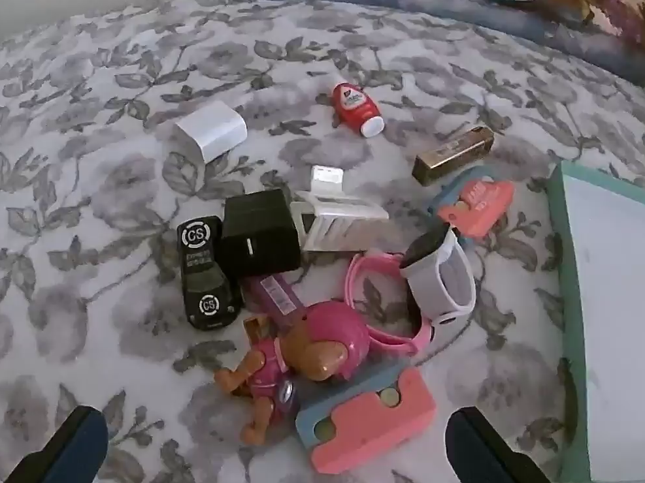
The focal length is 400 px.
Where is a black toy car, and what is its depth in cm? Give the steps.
Position in the image: (212, 298)
Edge pixels: (196, 219), (218, 327)
Size in the image = √((218 − 196)² + (327 − 219)²) = 110 px
True size ≈ 6.8 cm
Distance from the camera = focal length × true size / size in the image = 400 × 6.8 / 110 = 24.7 cm
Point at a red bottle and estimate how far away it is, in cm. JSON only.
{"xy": [353, 107], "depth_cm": 29.1}
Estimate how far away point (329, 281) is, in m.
0.247
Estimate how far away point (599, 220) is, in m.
0.247
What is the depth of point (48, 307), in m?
0.254
